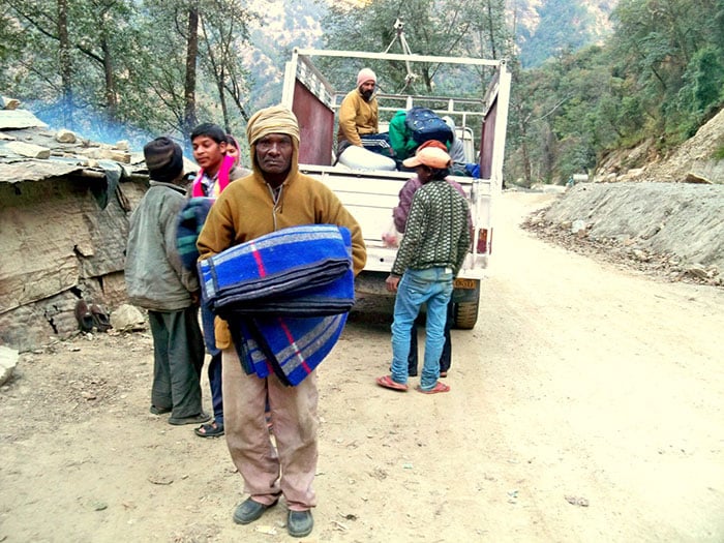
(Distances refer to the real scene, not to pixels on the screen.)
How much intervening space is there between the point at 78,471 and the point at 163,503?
0.63 metres

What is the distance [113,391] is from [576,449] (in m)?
3.19

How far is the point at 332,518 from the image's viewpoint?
9.64 ft

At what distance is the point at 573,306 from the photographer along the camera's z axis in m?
7.69

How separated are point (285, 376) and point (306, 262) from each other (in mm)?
493

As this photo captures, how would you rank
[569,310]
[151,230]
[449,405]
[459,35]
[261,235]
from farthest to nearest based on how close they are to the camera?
[459,35], [569,310], [449,405], [151,230], [261,235]

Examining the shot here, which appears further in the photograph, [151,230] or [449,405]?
[449,405]

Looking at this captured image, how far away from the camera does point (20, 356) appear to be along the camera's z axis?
15.9ft

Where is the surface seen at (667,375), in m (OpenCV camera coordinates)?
(2.50, 0.85, 5.09)

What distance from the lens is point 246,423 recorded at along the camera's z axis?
8.91 feet

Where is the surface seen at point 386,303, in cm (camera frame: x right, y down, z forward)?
(30, 39, 761)

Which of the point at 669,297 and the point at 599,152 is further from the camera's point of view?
the point at 599,152

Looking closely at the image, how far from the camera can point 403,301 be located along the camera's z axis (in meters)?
4.68

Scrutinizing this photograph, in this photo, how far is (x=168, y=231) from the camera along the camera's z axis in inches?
144

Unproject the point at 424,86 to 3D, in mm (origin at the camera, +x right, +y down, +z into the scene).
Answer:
(2080, -6154, 20703)

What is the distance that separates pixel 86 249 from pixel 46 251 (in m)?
0.48

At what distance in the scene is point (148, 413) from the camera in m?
4.14

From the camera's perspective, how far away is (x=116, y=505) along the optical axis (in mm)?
2998

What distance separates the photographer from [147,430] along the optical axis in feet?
12.7

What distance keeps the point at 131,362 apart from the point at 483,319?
3.86 metres

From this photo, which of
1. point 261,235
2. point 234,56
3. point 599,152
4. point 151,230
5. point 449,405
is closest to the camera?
point 261,235

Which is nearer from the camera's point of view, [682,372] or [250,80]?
[682,372]

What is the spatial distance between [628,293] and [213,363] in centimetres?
652
